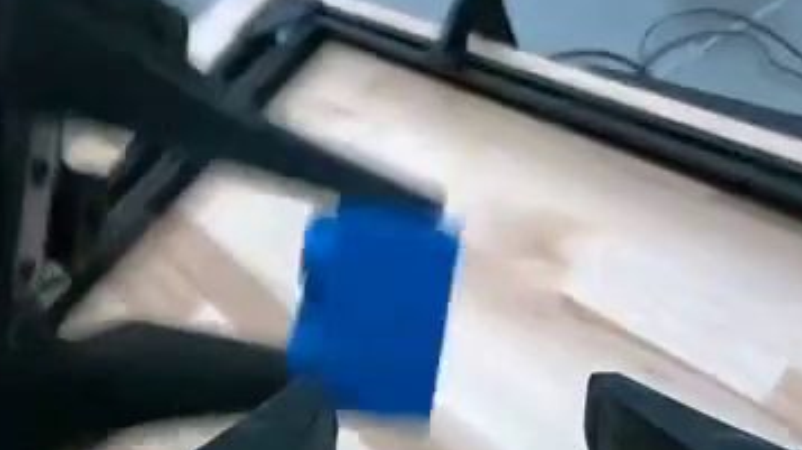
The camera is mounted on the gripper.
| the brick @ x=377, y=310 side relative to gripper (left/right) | Left. |
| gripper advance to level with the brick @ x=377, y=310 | 0.9 cm. |
